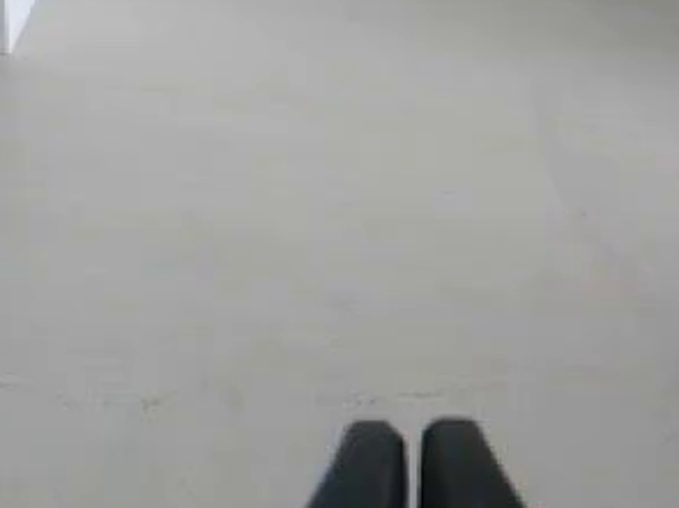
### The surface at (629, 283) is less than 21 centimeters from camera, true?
No

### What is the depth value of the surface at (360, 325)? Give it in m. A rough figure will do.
0.36

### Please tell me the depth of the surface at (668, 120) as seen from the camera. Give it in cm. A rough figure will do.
48

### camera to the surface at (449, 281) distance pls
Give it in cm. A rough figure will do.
38

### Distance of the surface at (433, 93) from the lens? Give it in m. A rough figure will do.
0.47

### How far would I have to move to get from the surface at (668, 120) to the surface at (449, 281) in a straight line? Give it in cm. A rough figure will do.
16

